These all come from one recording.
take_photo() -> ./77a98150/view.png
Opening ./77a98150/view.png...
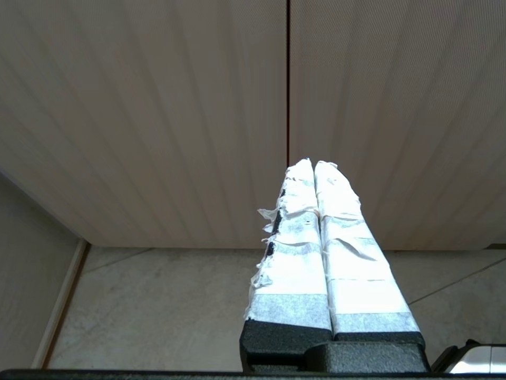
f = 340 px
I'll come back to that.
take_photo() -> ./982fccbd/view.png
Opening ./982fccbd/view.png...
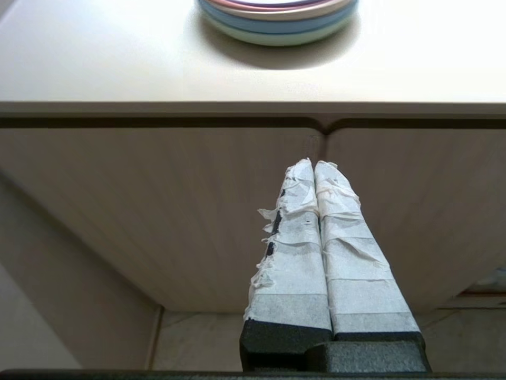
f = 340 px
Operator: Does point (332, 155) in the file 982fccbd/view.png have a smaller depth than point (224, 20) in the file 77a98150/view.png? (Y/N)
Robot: N.
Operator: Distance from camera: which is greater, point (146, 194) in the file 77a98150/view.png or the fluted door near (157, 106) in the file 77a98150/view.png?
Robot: Point (146, 194) in the file 77a98150/view.png.
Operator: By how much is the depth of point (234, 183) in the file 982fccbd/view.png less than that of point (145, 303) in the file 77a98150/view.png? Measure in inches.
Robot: 10.6 inches.
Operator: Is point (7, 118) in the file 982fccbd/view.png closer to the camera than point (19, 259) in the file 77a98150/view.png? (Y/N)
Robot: Y.
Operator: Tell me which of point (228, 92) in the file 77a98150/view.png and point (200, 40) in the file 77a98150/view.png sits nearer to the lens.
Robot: Point (200, 40) in the file 77a98150/view.png.
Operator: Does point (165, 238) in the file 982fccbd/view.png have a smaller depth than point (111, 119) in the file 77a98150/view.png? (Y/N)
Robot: N.
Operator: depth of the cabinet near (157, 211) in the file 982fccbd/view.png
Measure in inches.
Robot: 21.8 inches.
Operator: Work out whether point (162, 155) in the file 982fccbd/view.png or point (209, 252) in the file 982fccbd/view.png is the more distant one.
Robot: Point (209, 252) in the file 982fccbd/view.png.
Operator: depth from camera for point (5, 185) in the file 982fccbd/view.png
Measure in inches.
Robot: 21.6 inches.
